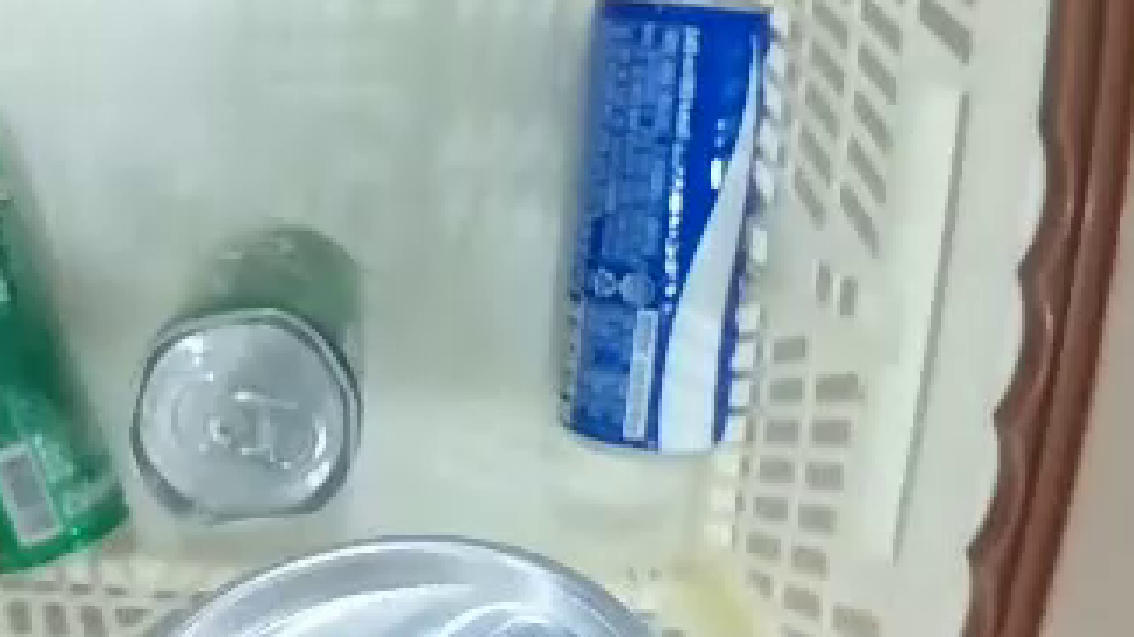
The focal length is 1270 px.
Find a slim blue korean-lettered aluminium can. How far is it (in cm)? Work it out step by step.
Pixel: (673, 92)
Edges: (637, 445), (683, 6)
Size in the image = √((683 - 637)² + (445 - 6)²) = 441 px
Real size ≈ 12.5 cm
Distance from the camera = focal length × real size / size in the image = 1270 × 12.5 / 441 = 36.0 cm
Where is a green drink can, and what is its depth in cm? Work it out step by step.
Pixel: (246, 414)
Edges: (145, 372), (358, 372)
Size in the image = 358 - 145 = 213 px
Real size ≈ 4.7 cm
Distance from the camera = focal length × real size / size in the image = 1270 × 4.7 / 213 = 28.0 cm
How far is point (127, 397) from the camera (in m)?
0.413
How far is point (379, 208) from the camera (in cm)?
39.9
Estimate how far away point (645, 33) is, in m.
0.339
